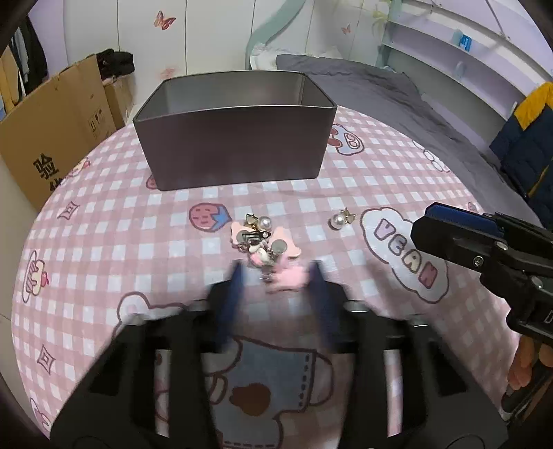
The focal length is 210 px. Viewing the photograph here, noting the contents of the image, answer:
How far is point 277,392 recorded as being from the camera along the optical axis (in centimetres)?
8.2

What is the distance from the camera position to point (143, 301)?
10.3cm

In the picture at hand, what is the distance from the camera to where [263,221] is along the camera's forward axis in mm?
141

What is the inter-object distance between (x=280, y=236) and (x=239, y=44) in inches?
52.45

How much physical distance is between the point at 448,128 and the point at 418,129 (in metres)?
0.319

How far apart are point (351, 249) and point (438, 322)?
0.294 feet

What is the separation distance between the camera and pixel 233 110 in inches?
4.65

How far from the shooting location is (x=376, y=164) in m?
0.206

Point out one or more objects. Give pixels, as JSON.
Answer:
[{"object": "lilac shelves", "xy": [466, 58]}]

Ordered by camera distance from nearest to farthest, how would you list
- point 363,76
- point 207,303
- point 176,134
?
point 207,303, point 176,134, point 363,76

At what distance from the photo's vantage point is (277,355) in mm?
95

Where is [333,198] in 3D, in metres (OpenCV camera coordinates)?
(0.044, -0.012, 0.168)

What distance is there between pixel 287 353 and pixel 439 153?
0.877 m

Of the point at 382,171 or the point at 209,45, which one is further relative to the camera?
the point at 209,45

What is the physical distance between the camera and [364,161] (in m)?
0.205

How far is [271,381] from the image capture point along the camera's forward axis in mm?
86

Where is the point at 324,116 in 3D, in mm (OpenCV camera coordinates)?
(31, -66, 133)

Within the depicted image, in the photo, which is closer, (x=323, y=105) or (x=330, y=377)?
(x=330, y=377)
